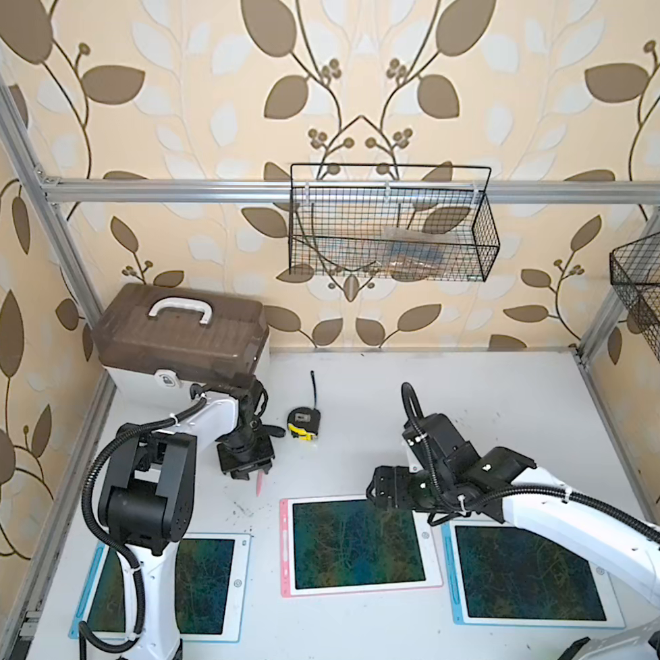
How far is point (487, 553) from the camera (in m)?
0.90
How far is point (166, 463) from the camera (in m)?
0.57
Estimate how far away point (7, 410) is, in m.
0.87
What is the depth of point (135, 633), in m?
0.62
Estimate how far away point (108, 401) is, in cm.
116.1
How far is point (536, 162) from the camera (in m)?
0.90
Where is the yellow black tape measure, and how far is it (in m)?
(304, 424), 1.071 m
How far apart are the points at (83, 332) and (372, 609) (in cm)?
86.9
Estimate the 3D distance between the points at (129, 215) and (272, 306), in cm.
36.0
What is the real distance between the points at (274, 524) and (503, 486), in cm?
50.0
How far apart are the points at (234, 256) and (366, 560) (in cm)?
66.7
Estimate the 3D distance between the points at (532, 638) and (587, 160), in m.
0.85
